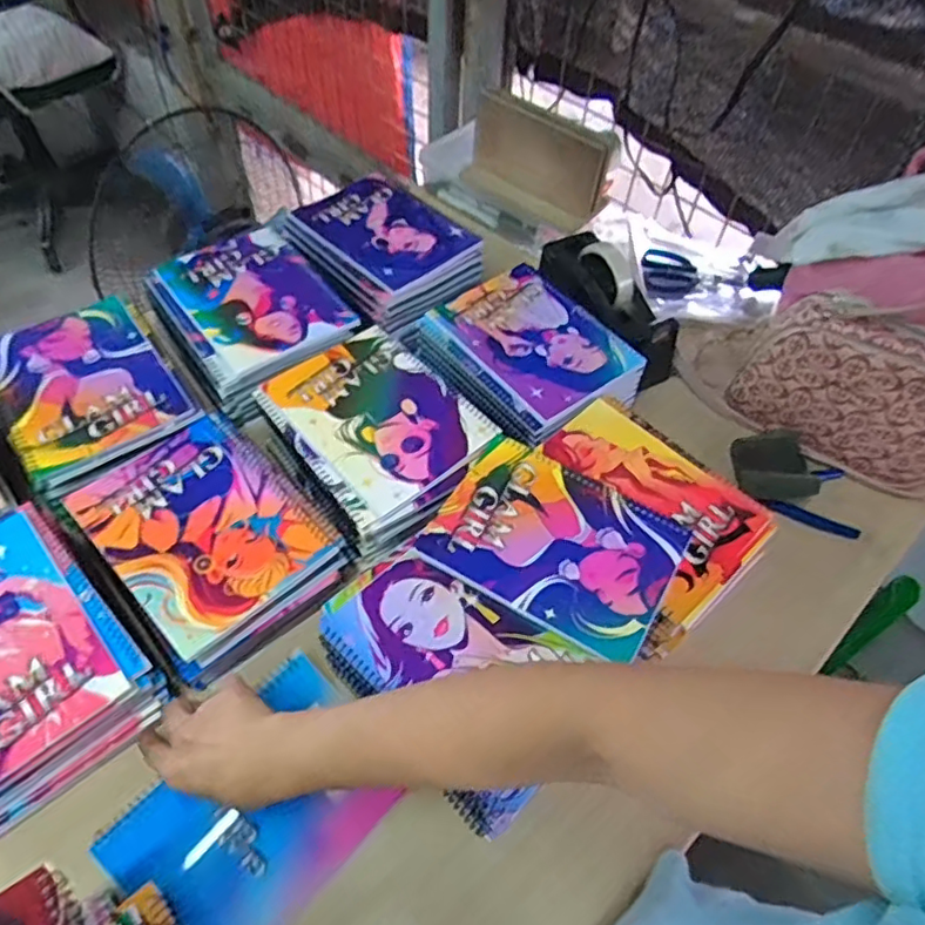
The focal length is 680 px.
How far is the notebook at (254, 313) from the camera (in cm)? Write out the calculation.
Opposite edges: (185, 349), (320, 276)
True span ≈ 17.3 cm
Span in the image = sqrt((320 - 185)^2 + (349 - 276)^2) = 153 px
Distance = focal length * true span / span in the image = 680 * 17.3 / 153 = 76.9 cm
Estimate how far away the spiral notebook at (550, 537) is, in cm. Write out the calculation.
Opposite edges: (451, 494), (658, 612)
True span ≈ 20.2 cm
Span in the image = sqrt((658 - 451)^2 + (612 - 494)^2) = 238 px
Distance = focal length * true span / span in the image = 680 * 20.2 / 238 = 57.7 cm
